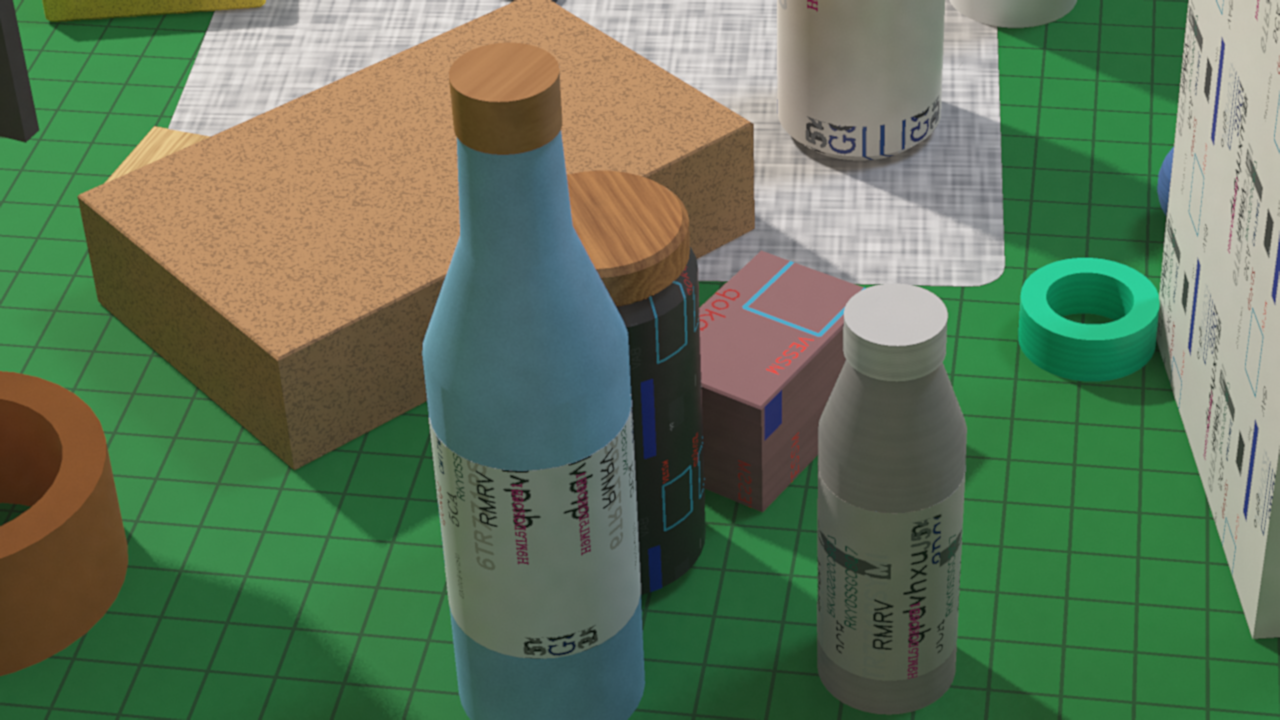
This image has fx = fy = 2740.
**Confirm or deny: the roll of tape located at x=1087, y=342 is wider than 100 millimeters.
A. Yes
B. No**
B

